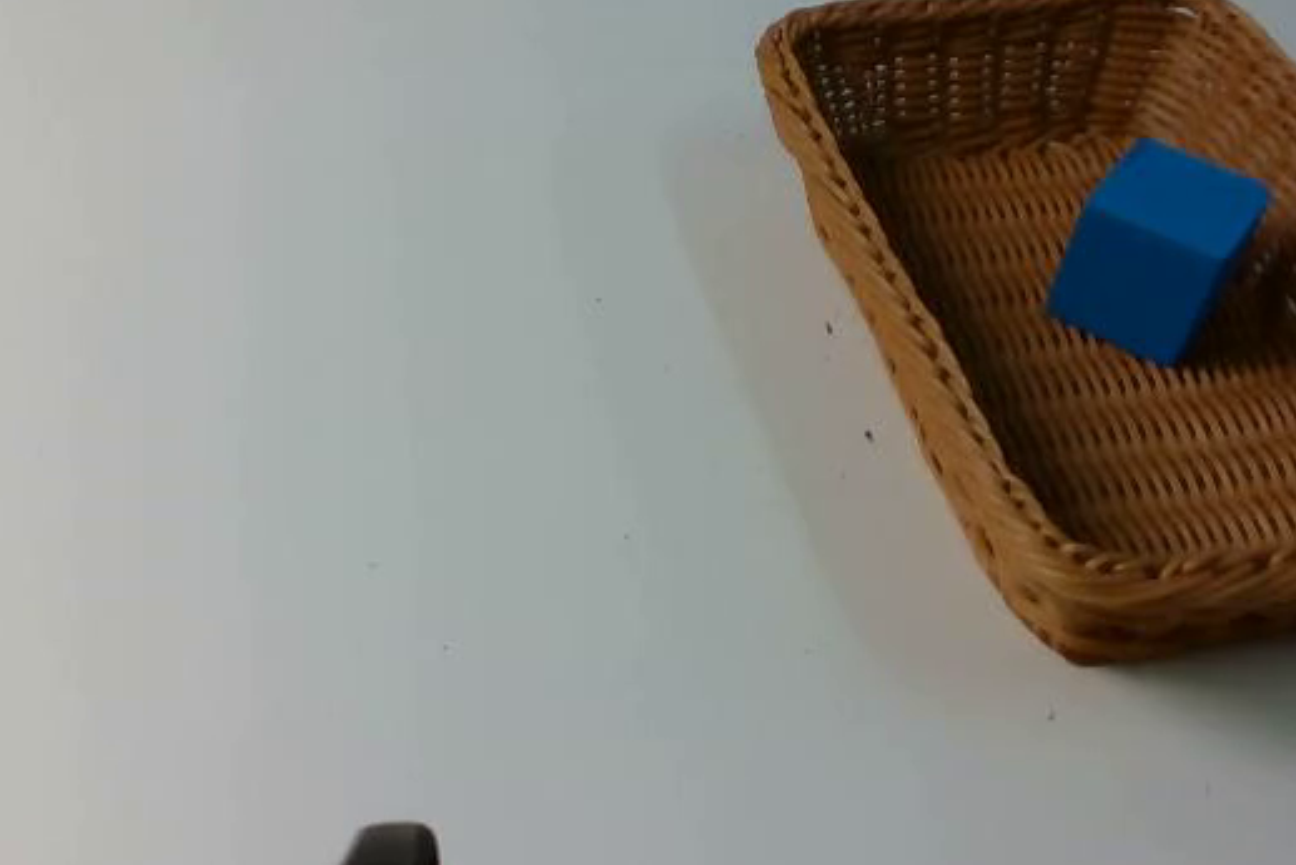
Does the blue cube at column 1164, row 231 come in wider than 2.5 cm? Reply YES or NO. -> YES.
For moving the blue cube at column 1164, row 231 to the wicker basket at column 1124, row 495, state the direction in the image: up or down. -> Down.
